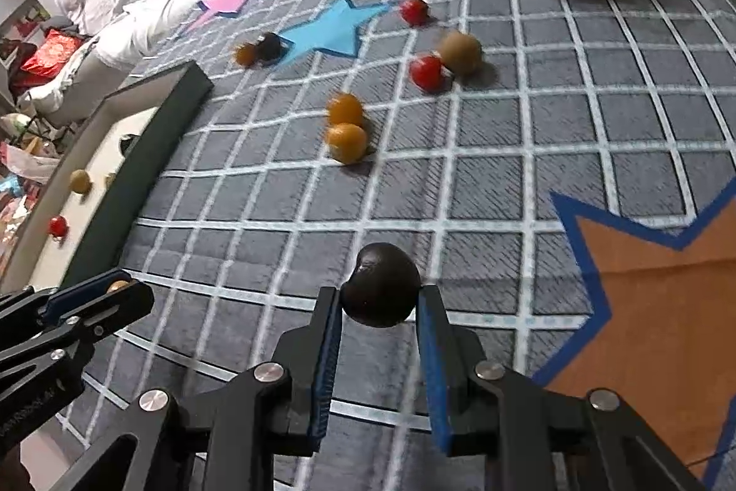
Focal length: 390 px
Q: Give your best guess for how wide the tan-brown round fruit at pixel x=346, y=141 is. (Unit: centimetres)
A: About 2.2 centimetres.
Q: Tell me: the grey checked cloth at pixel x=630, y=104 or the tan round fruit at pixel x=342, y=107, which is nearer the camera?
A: The grey checked cloth is nearer the lens.
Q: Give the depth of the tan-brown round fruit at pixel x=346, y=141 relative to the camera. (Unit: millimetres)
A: Roughly 203 millimetres.
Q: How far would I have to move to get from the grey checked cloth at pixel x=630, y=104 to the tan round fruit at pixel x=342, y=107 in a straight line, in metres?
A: Roughly 0.165 metres.
